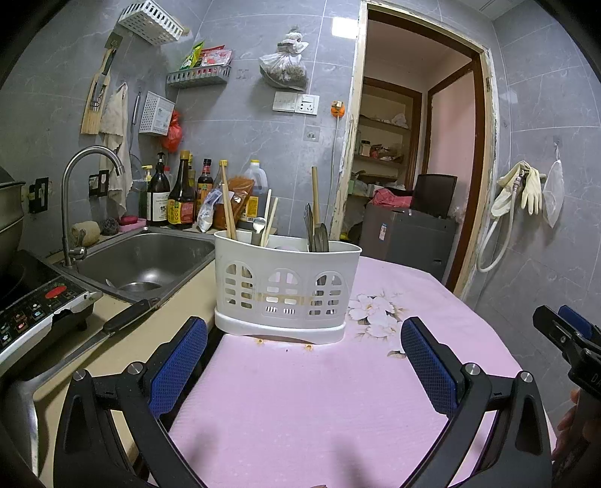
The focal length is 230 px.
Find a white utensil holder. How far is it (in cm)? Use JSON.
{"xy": [270, 292], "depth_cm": 27.0}
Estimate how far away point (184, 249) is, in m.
0.650
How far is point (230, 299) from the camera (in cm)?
28.3
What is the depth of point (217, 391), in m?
0.190
